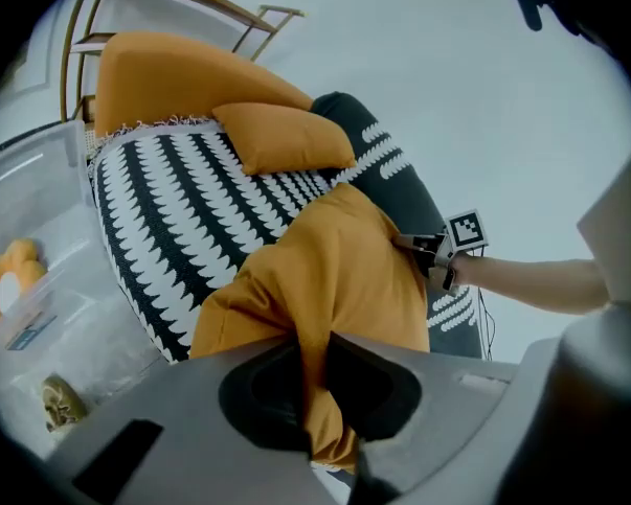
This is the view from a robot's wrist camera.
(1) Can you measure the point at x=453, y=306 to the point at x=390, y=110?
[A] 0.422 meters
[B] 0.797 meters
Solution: B
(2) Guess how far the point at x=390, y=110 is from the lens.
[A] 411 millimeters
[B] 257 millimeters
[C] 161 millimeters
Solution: A
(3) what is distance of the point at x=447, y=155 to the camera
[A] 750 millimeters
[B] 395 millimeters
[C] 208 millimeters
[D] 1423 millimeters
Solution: B
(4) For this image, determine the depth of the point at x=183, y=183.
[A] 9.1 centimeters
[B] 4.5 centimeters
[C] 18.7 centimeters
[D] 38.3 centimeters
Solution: C
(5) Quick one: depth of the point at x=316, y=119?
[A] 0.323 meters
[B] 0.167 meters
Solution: A
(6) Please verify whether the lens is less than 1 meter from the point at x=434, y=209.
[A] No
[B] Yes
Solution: B
